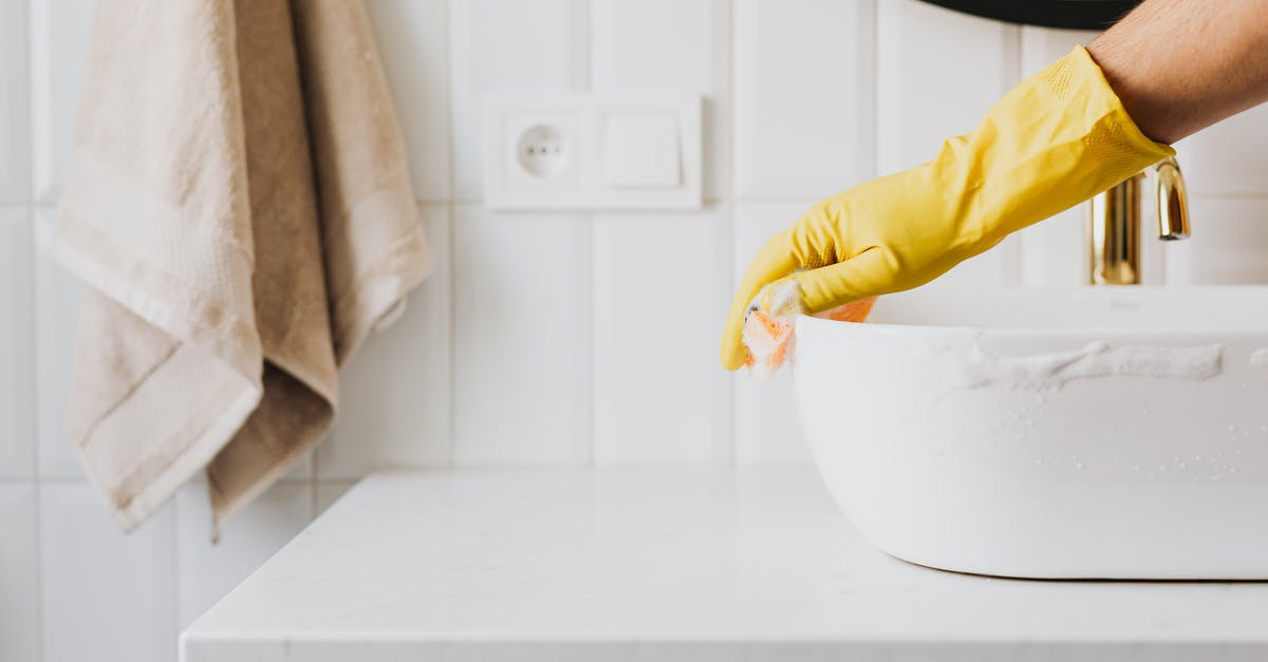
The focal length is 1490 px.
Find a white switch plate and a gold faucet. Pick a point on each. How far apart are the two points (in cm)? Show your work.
White switch plate: pixel (573, 151), depth ≈ 106.3 cm
Gold faucet: pixel (1127, 222), depth ≈ 101.6 cm
Difference in the image plane ≈ 38.4 cm
Depth difference = 106.3 − 101.6 = 4.7 cm
Distance = √(difference in the image plane² + depth difference²) = √(38.4² + 4.7²) = 38.7 cm
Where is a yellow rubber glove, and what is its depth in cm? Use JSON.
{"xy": [953, 197], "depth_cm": 81.5}
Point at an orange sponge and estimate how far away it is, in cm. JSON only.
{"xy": [780, 334], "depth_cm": 82.0}
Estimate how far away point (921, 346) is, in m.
0.74
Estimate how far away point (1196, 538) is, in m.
0.76
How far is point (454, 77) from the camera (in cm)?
107.2
